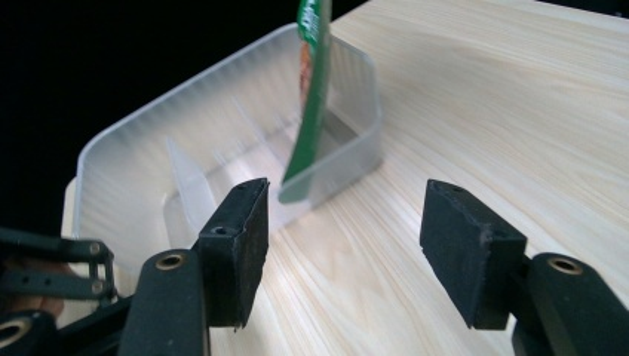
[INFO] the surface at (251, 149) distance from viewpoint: 35.6 cm
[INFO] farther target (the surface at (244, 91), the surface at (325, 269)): The surface at (244, 91)
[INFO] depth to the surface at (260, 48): 31.0 cm
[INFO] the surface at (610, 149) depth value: 22.8 cm
